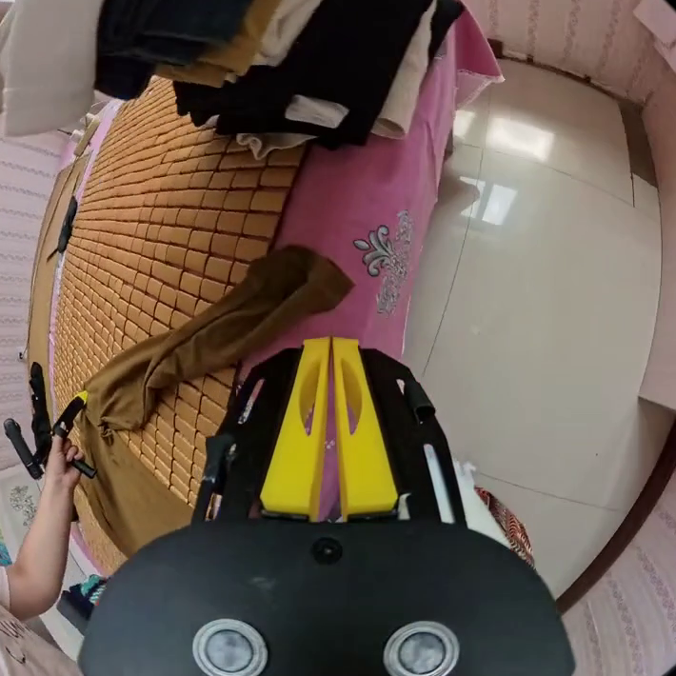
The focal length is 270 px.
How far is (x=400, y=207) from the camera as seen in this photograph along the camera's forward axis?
0.965 feet

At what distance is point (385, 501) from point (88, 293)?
0.84 meters

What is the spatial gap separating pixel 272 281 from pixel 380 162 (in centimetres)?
18.3

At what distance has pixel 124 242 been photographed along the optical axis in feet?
1.42

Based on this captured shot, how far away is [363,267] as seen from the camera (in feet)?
0.95

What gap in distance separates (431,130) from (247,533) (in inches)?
17.05

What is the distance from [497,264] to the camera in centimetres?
73.2

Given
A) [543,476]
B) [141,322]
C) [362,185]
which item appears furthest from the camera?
[543,476]

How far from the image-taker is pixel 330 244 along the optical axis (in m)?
0.28

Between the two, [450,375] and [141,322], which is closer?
[141,322]

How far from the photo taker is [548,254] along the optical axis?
66.4 cm

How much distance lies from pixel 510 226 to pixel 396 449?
36.08 inches

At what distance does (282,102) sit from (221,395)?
0.34 m

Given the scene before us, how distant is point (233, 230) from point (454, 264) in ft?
2.29

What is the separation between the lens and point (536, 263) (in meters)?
0.68

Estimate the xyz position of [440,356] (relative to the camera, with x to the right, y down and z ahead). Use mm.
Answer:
(322, 58, 809)

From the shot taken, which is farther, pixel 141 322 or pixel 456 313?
pixel 456 313

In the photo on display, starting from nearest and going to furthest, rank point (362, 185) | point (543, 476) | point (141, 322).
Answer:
point (362, 185) < point (141, 322) < point (543, 476)

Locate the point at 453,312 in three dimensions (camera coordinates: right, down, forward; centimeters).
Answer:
(36.1, -7.8, 79.2)

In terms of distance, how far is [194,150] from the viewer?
1.127 feet

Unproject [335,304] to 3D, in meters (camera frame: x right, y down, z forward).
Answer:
(-0.003, -0.036, 0.288)

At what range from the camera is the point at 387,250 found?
30.0cm

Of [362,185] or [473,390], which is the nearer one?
[362,185]
